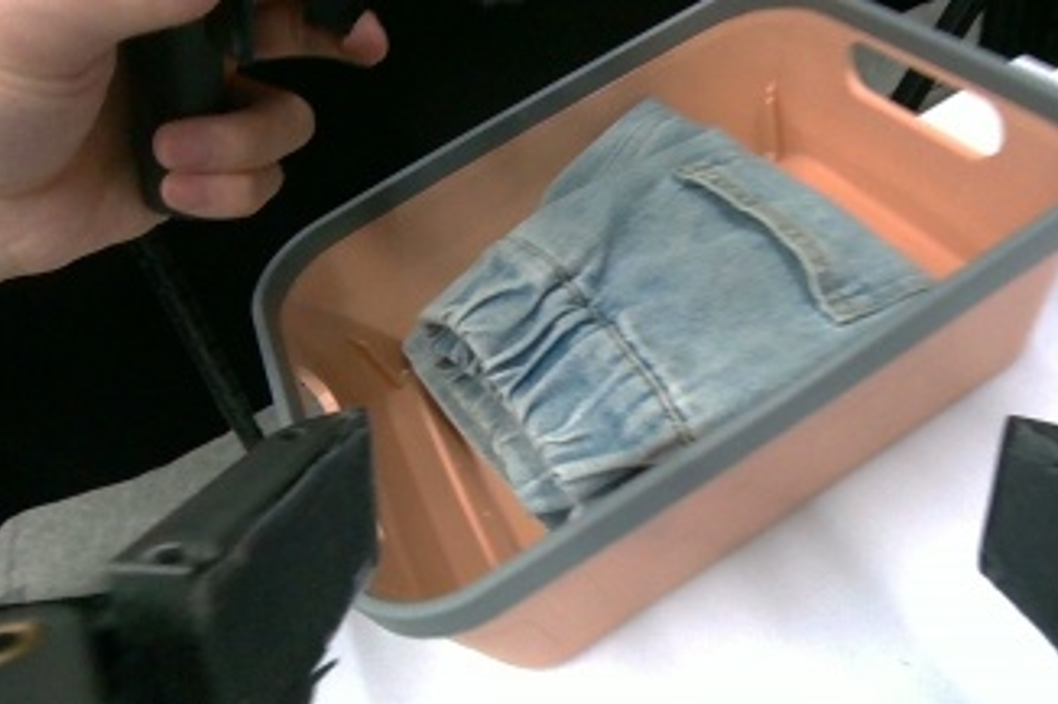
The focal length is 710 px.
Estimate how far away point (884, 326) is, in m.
0.188
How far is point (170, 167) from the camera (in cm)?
21.8
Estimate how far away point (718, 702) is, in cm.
23.0
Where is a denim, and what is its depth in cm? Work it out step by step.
Position in the image: (683, 280)
Endpoints: (469, 437), (800, 182)
Size in pixels = sqrt((800 - 469)^2 + (437 - 182)^2) = 418 px
Actual size: about 15.6 cm
Distance from the camera = focal length * actual size / size in pixels = 710 * 15.6 / 418 = 26.5 cm
